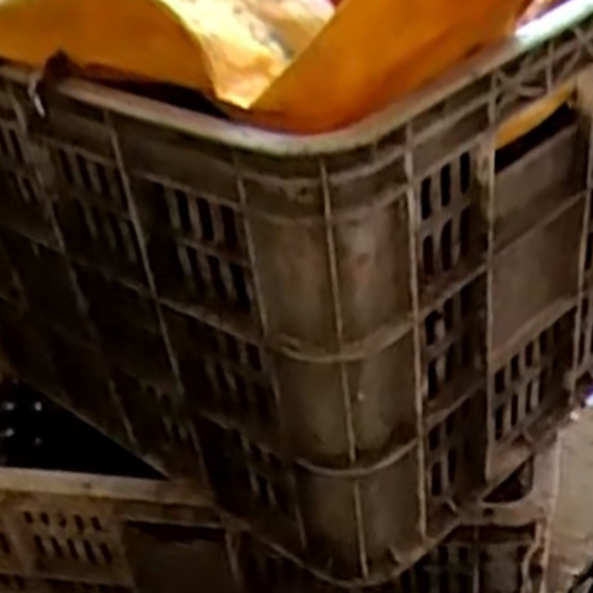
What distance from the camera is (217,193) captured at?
0.495 meters

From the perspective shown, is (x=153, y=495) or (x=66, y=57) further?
(x=153, y=495)

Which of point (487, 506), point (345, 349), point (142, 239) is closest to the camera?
point (345, 349)

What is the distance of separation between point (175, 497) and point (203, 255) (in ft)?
0.734

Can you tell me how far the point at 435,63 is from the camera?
47.5 centimetres

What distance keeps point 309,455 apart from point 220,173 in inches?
6.67

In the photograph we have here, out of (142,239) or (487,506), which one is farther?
(487,506)

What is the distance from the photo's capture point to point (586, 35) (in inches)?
21.16

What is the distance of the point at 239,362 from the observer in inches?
22.63

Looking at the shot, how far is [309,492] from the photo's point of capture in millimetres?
580

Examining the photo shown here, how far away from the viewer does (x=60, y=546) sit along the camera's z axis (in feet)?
2.538

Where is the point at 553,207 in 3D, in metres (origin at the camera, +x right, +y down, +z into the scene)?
(0.147, -0.050, 0.594)

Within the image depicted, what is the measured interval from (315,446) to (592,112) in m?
0.243

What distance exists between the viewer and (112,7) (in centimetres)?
51.4

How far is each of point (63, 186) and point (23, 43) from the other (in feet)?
0.288

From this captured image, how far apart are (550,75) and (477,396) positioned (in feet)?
0.623

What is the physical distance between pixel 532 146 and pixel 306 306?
0.152 m

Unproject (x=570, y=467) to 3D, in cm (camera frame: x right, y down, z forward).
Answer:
(27.7, 17.3, 102.6)

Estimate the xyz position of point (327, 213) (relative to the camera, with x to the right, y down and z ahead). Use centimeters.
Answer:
(1.4, -3.7, 46.7)

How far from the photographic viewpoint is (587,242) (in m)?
0.641

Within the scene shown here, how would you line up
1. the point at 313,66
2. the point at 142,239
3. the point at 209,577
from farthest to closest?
the point at 209,577
the point at 142,239
the point at 313,66

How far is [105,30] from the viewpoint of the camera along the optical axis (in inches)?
20.80
